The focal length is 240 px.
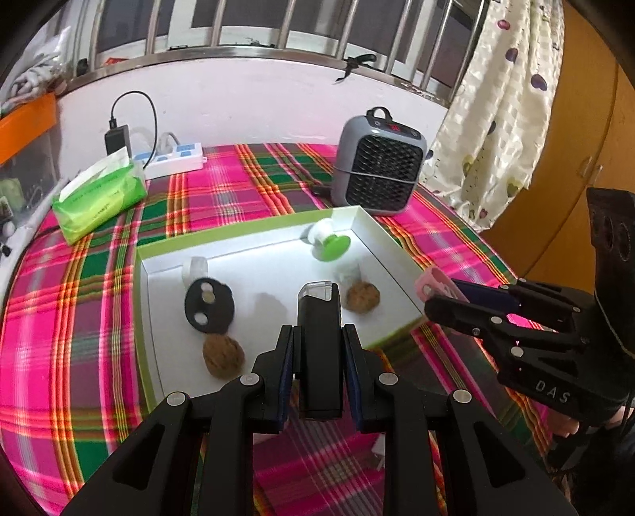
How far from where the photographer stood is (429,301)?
0.142 metres

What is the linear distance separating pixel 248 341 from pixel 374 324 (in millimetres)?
109

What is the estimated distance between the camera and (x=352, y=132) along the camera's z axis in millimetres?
250

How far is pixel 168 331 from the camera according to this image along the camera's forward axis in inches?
6.37

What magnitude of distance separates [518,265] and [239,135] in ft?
3.573

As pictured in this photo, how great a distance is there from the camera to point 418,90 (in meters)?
0.506

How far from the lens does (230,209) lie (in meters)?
0.275

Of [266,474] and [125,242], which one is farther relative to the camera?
[125,242]

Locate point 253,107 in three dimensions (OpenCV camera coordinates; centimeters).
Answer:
(-13.8, -34.7, 42.7)

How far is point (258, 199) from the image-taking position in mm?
308

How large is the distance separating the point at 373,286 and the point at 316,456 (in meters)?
0.143

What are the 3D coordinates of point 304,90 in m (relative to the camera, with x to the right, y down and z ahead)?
(-0.027, -0.395, 0.434)

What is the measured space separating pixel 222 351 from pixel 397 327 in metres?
0.150

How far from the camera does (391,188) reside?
0.970ft

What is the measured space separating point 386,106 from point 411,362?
24.15 inches

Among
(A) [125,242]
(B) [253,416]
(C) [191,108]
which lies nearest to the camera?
(B) [253,416]

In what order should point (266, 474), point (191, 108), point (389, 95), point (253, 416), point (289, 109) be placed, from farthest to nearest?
1. point (389, 95)
2. point (289, 109)
3. point (191, 108)
4. point (266, 474)
5. point (253, 416)

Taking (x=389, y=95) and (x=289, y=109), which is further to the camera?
(x=389, y=95)

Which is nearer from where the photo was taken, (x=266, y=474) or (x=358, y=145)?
(x=266, y=474)

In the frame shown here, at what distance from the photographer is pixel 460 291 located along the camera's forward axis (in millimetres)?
150

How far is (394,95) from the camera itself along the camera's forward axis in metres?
0.498

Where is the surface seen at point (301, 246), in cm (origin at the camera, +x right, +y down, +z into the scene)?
(-1.7, -2.5, 25.6)

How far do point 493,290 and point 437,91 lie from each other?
84.0 centimetres
